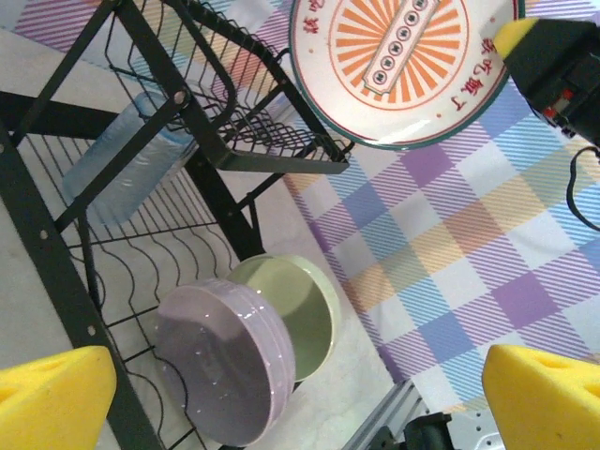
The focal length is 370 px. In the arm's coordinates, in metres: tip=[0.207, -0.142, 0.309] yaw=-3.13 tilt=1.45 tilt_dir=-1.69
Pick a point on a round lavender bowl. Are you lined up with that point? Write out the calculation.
Round lavender bowl: pixel (223, 342)
Where the gripper would land if it went straight down: below the image
Error right in the image ≈ 0.122 m
Error up in the image ≈ 0.186 m
Image right, in the arm's axes = (cos(yaw), sin(yaw)) = (cos(-3.13), sin(-3.13)) = (-1.000, -0.012)
Image up, in the arm's axes = (-sin(yaw), cos(yaw)) = (0.012, -1.000)
Move = error right · image right + error up · image up = 0.122 · (-1.000, -0.012) + 0.186 · (0.012, -1.000) = (-0.120, -0.187) m
Goal = tip + move = (0.207, -0.142) + (-0.120, -0.187) = (0.087, -0.329) m
Length of the move = √((-0.120)² + (-0.187)²) = 0.222 m
Lined up (within 0.02 m)? 0.222 ≥ 0.02, so no
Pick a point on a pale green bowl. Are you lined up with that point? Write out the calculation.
Pale green bowl: pixel (288, 280)
Where the gripper would land if it went straight down: below the image
Error right in the image ≈ 0.173 m
Error up in the image ≈ 0.285 m
Image right, in the arm's axes = (cos(yaw), sin(yaw)) = (cos(-3.13), sin(-3.13)) = (-1.000, -0.012)
Image up, in the arm's axes = (-sin(yaw), cos(yaw)) = (0.012, -1.000)
Move = error right · image right + error up · image up = 0.173 · (-1.000, -0.012) + 0.285 · (0.012, -1.000) = (-0.170, -0.287) m
Goal = tip + move = (0.207, -0.142) + (-0.170, -0.287) = (0.037, -0.429) m
Length of the move = √((-0.170)² + (-0.287)²) = 0.334 m
Lined up (within 0.02 m)? 0.334 ≥ 0.02, so no
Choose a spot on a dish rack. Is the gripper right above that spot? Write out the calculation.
Dish rack: pixel (107, 276)
Where the gripper would land if it went straight down: below the image
Error right in the image ≈ -0.003 m
Error up in the image ≈ 0.224 m
Image right, in the arm's axes = (cos(yaw), sin(yaw)) = (cos(-3.13), sin(-3.13)) = (-1.000, -0.012)
Image up, in the arm's axes = (-sin(yaw), cos(yaw)) = (0.012, -1.000)
Move = error right · image right + error up · image up = -0.003 · (-1.000, -0.012) + 0.224 · (0.012, -1.000) = (0.006, -0.224) m
Goal = tip + move = (0.207, -0.142) + (0.006, -0.224) = (0.213, -0.366) m
Length of the move = √(0.006² + (-0.224)²) = 0.224 m
Lined up (within 0.02 m)? 0.224 ≥ 0.02, so no
